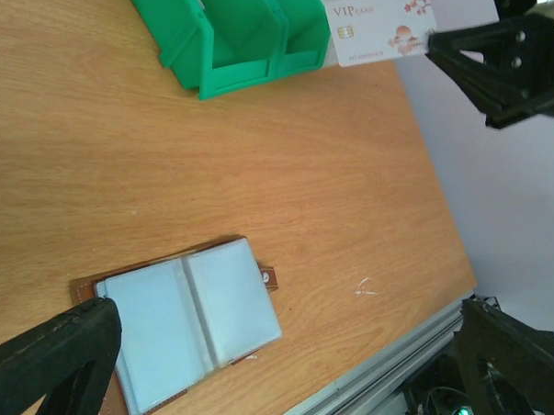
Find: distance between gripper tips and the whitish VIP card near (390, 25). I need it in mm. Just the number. 249
